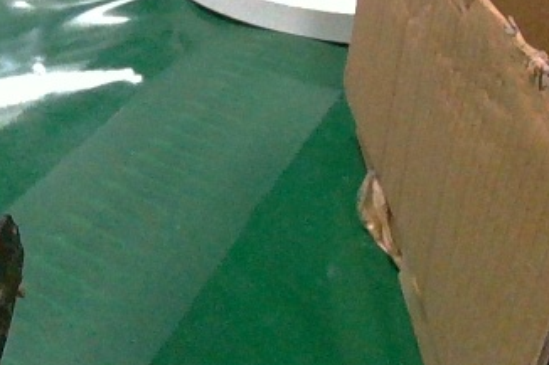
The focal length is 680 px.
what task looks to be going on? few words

Unclear, possibly handling cardboard

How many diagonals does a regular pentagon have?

A regular pentagon has five diagonals.

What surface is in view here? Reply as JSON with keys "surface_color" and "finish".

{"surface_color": "green", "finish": "shiny"}

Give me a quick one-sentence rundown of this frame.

A piece of brown corrugated cardboard with a torn edge stands at the right on a shiny green surface, with part of a white curved object at the top and something dark at the left edge.

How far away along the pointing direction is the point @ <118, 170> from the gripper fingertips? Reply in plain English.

The approach depth from the fingertips to the point @ <118, 170> is about 316 mm.

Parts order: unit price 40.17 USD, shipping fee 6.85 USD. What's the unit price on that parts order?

The unit price is 40.17 USD.

